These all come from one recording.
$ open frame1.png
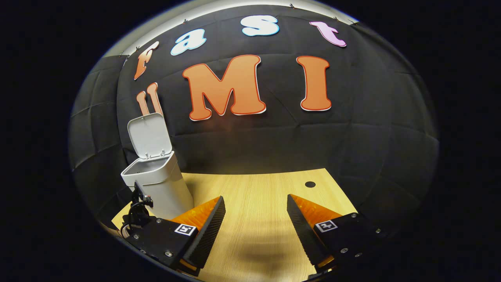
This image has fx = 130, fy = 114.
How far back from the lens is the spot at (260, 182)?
23.3 inches
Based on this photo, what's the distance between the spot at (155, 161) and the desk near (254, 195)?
18.2 inches
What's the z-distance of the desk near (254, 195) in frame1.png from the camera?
20.3 inches
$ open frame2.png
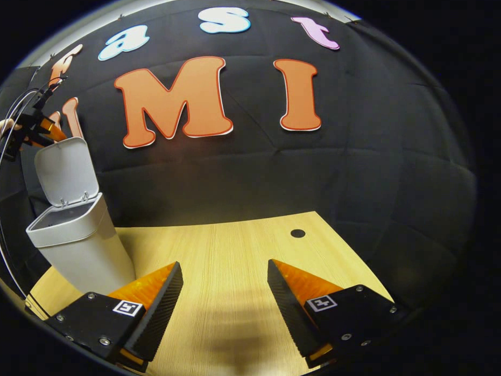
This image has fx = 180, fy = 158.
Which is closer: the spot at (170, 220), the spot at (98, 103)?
the spot at (98, 103)
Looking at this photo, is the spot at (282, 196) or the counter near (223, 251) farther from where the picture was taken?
the spot at (282, 196)
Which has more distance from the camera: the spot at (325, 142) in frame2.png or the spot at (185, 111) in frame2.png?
the spot at (325, 142) in frame2.png
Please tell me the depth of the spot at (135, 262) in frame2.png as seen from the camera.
16.4 inches
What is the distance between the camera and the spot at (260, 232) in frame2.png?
23.1 inches
